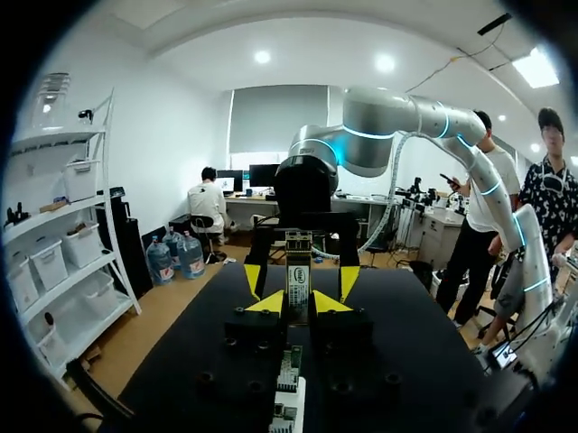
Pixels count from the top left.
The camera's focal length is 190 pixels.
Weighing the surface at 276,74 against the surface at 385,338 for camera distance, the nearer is the surface at 385,338.
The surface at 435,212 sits 178 cm from the camera.
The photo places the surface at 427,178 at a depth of 256 cm.
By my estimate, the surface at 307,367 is 27 cm from the camera.
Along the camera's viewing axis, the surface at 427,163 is 251 cm out.
